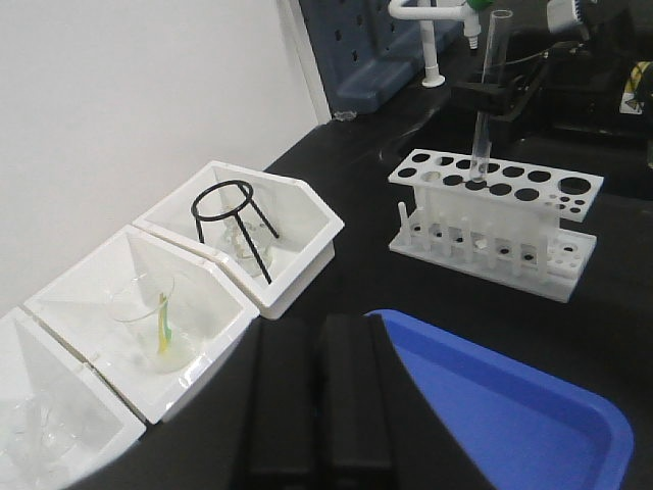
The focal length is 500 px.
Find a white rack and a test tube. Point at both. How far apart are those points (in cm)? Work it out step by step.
White rack: pixel (493, 230), depth ≈ 56.8 cm
Test tube: pixel (500, 17), depth ≈ 44.9 cm
Difference across the image ≈ 19.3 cm
Depth difference = 56.8 − 44.9 = 11.9 cm
Distance = √(difference across the image² + depth difference²) = √(19.3² + 11.9²) = 22.7 cm
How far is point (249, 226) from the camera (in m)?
0.676
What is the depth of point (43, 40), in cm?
60.0
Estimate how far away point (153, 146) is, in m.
0.740
